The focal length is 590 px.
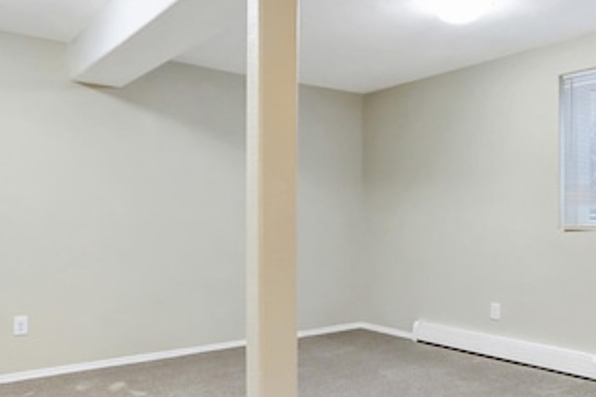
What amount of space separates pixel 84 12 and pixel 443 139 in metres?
2.93

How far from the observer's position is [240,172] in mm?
5229

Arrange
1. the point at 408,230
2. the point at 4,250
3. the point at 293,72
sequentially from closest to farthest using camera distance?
the point at 293,72, the point at 4,250, the point at 408,230

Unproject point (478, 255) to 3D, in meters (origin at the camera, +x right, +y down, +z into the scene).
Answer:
(1.51, 0.48, 4.75)

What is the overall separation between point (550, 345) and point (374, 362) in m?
1.32

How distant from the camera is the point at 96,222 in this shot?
4.64m

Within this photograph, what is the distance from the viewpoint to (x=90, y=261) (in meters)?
4.61

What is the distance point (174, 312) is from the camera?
4926mm

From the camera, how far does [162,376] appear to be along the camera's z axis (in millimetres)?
4231

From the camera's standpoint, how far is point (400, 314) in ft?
18.1

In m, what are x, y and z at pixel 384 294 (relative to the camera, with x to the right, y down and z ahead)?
(0.86, 0.95, 5.69)

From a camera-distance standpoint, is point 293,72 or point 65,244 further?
point 65,244

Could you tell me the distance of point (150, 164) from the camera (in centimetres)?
487

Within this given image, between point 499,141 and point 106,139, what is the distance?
10.0 feet

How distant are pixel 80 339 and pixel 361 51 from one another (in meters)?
3.01

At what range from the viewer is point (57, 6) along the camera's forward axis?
3829 millimetres

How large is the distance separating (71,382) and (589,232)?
12.2 feet

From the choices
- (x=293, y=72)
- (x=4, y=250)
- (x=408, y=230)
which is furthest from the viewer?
(x=408, y=230)

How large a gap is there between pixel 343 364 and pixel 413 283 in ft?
4.21

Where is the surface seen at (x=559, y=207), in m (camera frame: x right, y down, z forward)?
(1.92, 0.06, 4.13)

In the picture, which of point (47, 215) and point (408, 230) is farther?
point (408, 230)

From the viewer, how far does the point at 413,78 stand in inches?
213

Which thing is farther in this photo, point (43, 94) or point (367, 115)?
point (367, 115)
